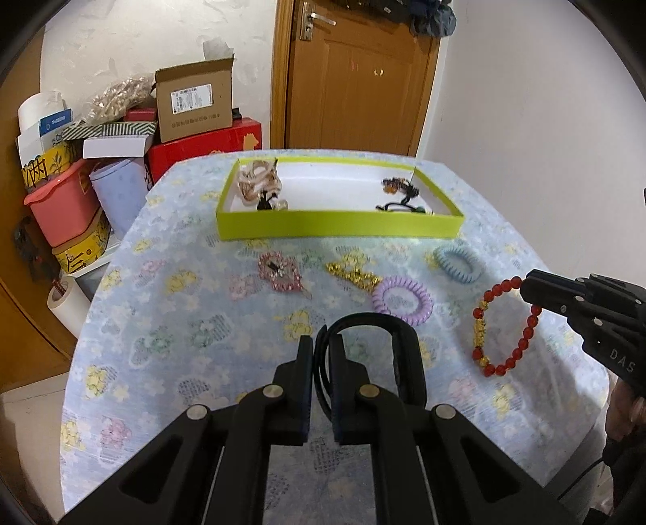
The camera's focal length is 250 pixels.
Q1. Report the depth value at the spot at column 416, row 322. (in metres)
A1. 0.182 m, roughly.

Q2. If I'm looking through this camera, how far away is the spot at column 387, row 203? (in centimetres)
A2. About 30.6 cm.

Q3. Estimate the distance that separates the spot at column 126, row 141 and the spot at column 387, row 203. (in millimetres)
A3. approx 678 mm

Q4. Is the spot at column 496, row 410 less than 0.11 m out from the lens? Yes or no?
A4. No.

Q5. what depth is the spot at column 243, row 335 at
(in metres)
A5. The spot at column 243, row 335 sits about 0.168 m away.

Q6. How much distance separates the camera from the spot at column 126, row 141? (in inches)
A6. It's roughly 17.3 in from the lens.

